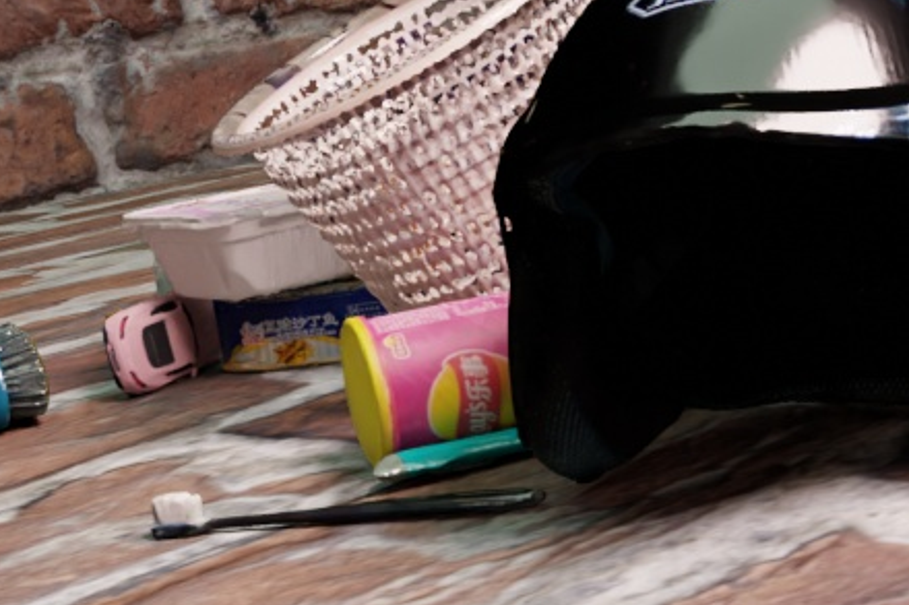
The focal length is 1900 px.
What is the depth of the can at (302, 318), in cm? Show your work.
Edges: (199, 343), (386, 309)
Real size ≈ 12.0 cm
Apparent size = sqrt((386 - 199)^2 + (343 - 309)^2) = 190 px
Depth = focal length * real size / apparent size = 1900 * 12.0 / 190 = 120.0 cm
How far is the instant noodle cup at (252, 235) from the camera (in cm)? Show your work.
Edges: (124, 216), (352, 275)
Real size ≈ 14.9 cm
Apparent size = sqrt((352 - 124)^2 + (275 - 216)^2) = 236 px
Depth = focal length * real size / apparent size = 1900 * 14.9 / 236 = 120.0 cm
